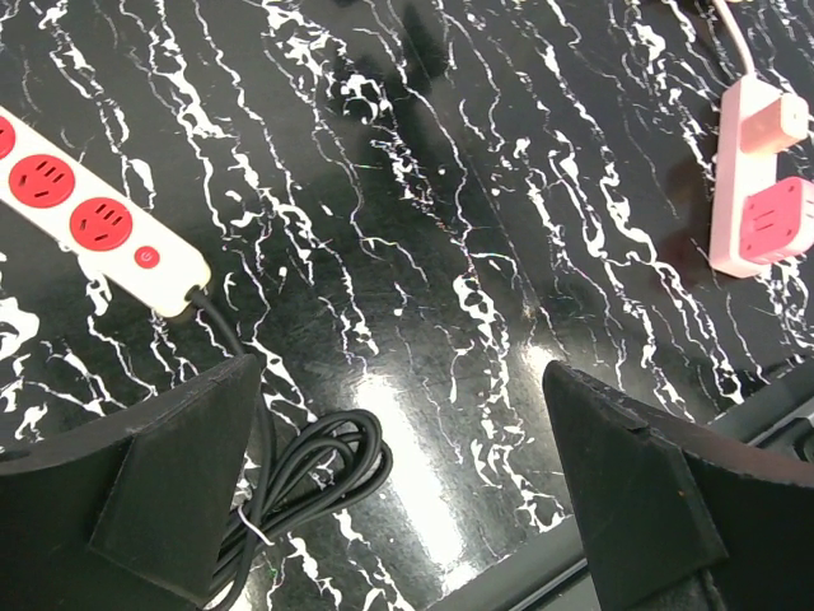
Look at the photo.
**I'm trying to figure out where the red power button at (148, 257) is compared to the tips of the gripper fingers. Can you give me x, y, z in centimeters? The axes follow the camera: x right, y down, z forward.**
(-16.5, -5.3, 16.6)

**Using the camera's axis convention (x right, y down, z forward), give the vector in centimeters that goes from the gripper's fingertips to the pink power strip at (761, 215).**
(30.5, -10.0, 27.2)

